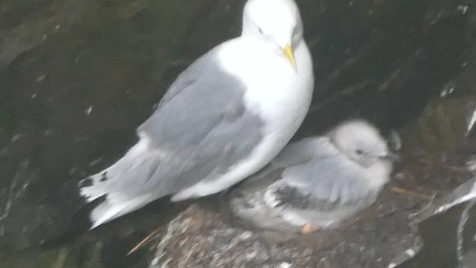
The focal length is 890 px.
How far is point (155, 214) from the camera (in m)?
1.03
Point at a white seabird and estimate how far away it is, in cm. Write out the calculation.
Pixel: (317, 180)
Edge pixels: (235, 214), (388, 149)
Size in the image = sqrt((388 - 235)^2 + (214 - 149)^2) = 166 px
Real size: about 20.0 cm
Depth = focal length * real size / size in the image = 890 * 20.0 / 166 = 107.2 cm
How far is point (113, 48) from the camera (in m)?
0.94
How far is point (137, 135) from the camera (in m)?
0.98
